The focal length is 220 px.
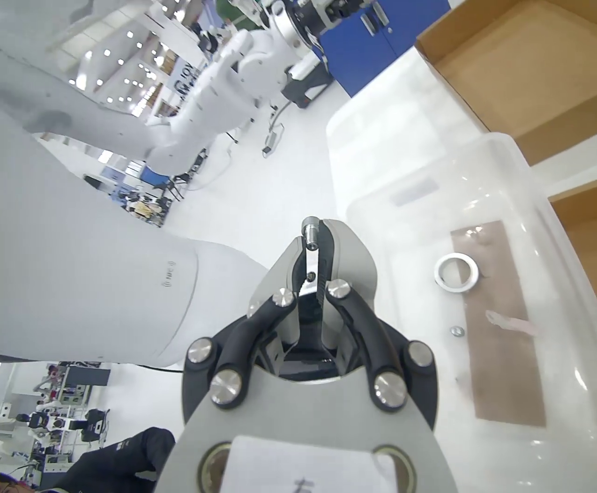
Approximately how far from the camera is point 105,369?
362.7 cm

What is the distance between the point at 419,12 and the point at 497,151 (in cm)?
134.7

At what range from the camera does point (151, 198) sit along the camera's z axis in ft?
12.578

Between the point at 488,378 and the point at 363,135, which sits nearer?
the point at 488,378

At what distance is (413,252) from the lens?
332mm

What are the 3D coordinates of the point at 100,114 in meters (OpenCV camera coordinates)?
(-0.382, -0.222, 0.381)

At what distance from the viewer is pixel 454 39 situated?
39.7cm

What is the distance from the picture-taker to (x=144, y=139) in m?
0.474

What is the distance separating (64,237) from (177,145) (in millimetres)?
340

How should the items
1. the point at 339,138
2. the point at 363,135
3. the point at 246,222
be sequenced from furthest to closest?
the point at 246,222 → the point at 339,138 → the point at 363,135

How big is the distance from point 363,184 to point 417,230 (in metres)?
0.151

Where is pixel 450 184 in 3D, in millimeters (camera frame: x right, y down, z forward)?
(186, -65, 285)

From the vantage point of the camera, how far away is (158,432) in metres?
0.703

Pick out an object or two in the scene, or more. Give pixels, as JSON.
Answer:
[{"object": "small metal pin", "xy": [309, 232]}, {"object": "clear tray", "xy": [511, 149]}]

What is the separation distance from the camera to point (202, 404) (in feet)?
0.179

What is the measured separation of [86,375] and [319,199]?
195.60 inches

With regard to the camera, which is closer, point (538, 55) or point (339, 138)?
point (538, 55)

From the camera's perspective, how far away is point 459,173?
10.51 inches
